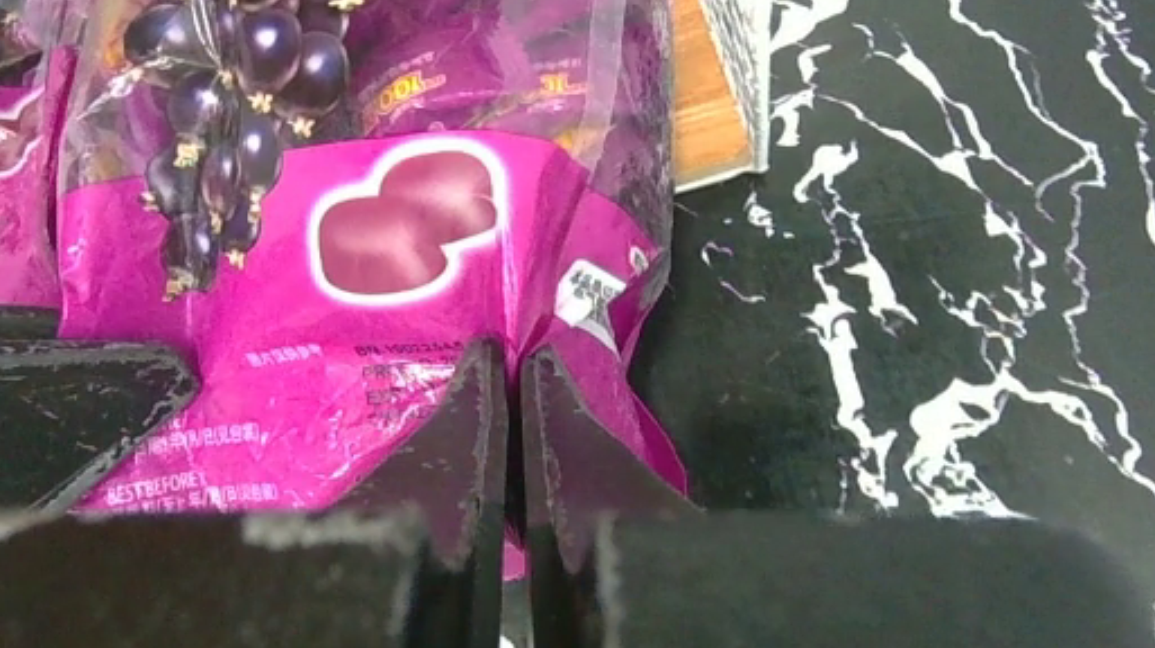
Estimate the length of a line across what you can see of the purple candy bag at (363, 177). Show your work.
Physical size ≈ 10.6 cm
Opposite edges: (60, 196), (669, 158)
Size in the image = √((669 − 60)² + (196 − 158)²) = 610 px
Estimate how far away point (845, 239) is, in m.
0.250
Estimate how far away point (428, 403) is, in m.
0.147
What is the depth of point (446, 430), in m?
0.100
